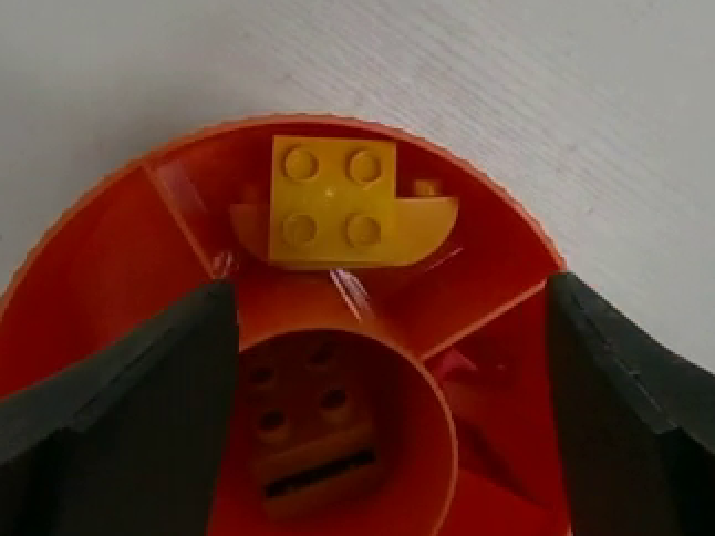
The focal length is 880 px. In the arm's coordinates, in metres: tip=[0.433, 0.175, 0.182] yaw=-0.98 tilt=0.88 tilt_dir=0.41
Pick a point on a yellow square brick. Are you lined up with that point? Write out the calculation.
Yellow square brick: at (335, 187)
Going straight down, the gripper lands at: (339, 258)
Gap right in the picture ~ 0.000 m
Gap up in the picture ~ 0.018 m
Picture right, in the arm's axes = (cos(yaw), sin(yaw)) = (cos(-0.98), sin(-0.98)) = (0.557, -0.830)
Picture up, in the arm's axes = (-sin(yaw), cos(yaw)) = (0.830, 0.557)
Move = gap right * picture right + gap up * picture up = 0.000 * (0.557, -0.830) + 0.018 * (0.830, 0.557) = (0.015, 0.010) m
New position = tip + move = (0.433, 0.175) + (0.015, 0.010) = (0.448, 0.185) m
Distance to move = sqrt(0.015**2 + 0.010**2) = 0.018 m
Lined up (within 0.02 m)? 0.018 < 0.02, so yes
